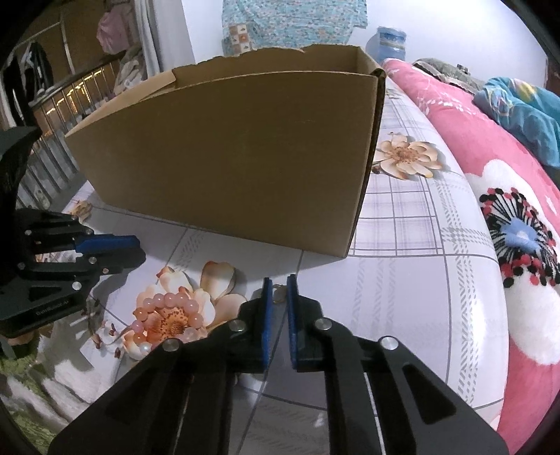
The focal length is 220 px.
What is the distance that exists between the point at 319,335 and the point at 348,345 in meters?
0.012

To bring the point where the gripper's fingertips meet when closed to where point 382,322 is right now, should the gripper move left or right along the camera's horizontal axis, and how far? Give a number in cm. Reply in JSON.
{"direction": "right", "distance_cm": 5.9}

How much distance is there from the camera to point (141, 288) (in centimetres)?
14.3

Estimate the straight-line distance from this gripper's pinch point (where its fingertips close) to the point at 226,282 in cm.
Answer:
3.7

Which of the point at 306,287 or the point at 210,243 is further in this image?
the point at 210,243

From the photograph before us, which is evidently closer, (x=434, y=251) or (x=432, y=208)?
(x=434, y=251)

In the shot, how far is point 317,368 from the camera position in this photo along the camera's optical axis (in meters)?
0.064

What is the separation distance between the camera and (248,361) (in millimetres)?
63

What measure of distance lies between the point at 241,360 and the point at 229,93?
97 millimetres

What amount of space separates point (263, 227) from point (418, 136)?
221mm

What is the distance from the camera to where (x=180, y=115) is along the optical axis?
82 mm

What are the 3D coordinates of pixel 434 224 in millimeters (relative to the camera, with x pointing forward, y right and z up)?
(128, 116, 6)

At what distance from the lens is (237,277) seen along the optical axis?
0.142 metres

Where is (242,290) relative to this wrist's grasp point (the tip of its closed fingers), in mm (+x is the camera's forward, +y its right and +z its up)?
(6, -24, -2)

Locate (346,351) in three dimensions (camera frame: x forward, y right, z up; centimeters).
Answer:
(6.1, 2.3, -4.0)

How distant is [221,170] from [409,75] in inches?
24.80

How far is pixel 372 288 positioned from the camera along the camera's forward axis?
0.396 ft

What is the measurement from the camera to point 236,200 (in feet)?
0.409

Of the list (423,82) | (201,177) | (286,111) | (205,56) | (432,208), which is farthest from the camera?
(205,56)

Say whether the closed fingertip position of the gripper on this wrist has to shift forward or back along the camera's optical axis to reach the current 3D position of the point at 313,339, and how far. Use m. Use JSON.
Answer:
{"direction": "back", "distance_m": 0.057}

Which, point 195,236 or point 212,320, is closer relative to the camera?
point 212,320

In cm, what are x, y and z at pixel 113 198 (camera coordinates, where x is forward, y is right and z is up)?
(19.3, -18.8, 3.8)

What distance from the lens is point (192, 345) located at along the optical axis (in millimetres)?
65

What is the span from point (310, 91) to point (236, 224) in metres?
0.105

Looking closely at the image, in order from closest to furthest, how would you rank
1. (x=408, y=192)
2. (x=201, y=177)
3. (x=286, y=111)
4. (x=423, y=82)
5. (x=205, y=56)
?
(x=286, y=111)
(x=201, y=177)
(x=408, y=192)
(x=423, y=82)
(x=205, y=56)

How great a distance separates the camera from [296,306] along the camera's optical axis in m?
0.094

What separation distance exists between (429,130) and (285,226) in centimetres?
25.1
